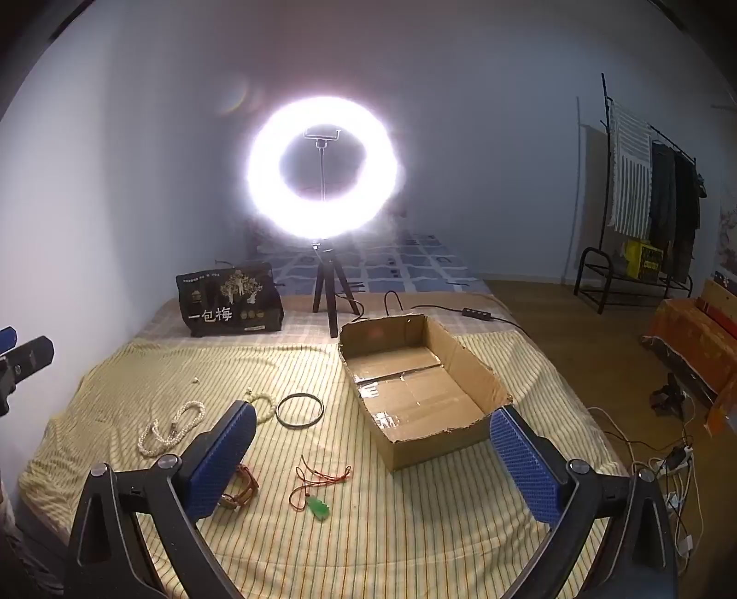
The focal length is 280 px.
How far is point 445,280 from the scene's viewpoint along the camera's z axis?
3.086 feet

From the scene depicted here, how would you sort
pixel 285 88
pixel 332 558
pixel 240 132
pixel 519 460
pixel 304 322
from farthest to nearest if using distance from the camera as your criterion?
1. pixel 285 88
2. pixel 240 132
3. pixel 304 322
4. pixel 332 558
5. pixel 519 460

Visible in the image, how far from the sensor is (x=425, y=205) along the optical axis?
1.706 meters

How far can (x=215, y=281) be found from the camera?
0.542 metres

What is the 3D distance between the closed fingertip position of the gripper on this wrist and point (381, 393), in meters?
0.295

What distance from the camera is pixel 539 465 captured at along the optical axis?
0.065m

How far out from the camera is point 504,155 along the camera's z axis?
1.512 m

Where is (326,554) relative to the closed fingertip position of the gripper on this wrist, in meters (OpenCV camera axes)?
(-0.044, 0.190, 0.074)

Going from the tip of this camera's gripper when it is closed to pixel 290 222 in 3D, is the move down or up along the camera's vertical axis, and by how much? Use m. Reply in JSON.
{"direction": "up", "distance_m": 0.229}

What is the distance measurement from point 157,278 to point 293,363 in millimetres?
570

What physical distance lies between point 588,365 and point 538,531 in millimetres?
1107

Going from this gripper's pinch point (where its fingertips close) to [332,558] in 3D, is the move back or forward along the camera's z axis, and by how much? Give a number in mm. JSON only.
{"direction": "forward", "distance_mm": 70}

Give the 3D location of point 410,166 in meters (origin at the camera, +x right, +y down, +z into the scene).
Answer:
(0.246, -0.970, 1.593)

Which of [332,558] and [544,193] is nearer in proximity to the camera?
[332,558]

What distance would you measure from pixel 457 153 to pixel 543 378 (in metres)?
1.633

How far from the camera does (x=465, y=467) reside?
0.955 feet

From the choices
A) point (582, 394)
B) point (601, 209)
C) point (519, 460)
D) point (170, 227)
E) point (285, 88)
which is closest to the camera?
point (519, 460)

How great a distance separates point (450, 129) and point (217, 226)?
58.35 inches

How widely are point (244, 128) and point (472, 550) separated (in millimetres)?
1663

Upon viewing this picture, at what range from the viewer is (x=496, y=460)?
0.295m

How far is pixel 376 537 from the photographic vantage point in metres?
0.222

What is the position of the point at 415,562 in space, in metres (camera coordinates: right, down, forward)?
(0.042, 0.230, 0.194)

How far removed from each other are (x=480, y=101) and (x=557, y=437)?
6.395 feet

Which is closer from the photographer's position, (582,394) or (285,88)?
(582,394)

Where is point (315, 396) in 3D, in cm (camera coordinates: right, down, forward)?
(-8.4, 11.5, 41.7)

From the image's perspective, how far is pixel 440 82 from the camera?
4.260 ft

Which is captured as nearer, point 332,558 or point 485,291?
point 332,558
